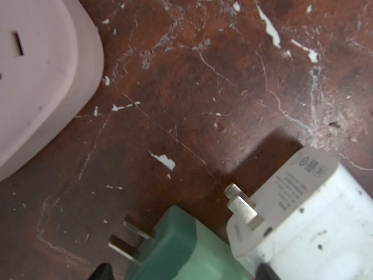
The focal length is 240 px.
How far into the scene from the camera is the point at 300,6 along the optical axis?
0.348 feet

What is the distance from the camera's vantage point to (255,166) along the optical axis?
0.120 m

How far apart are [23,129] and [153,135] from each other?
52 mm

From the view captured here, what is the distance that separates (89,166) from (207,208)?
6.2 centimetres

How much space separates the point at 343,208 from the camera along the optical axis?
0.296ft

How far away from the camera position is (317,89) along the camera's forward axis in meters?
0.113

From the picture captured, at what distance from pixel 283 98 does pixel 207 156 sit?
0.044 m

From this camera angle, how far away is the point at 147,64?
11.1cm

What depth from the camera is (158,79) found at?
0.369 ft

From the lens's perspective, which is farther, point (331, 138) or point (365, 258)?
point (331, 138)

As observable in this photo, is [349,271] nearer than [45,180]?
Yes

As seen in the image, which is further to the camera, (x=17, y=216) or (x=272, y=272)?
(x=17, y=216)

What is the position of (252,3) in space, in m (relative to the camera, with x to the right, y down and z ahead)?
(0.029, -0.056, 0.106)

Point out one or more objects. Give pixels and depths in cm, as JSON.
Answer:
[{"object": "white charger", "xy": [326, 254], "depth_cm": 9.3}, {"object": "green two-pin plug", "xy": [184, 277], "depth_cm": 10.2}]

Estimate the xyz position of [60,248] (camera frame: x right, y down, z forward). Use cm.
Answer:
(-6.7, 5.4, 12.9)

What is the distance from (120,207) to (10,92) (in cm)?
6.8

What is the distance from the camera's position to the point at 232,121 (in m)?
0.116

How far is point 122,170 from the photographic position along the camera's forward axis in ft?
0.397
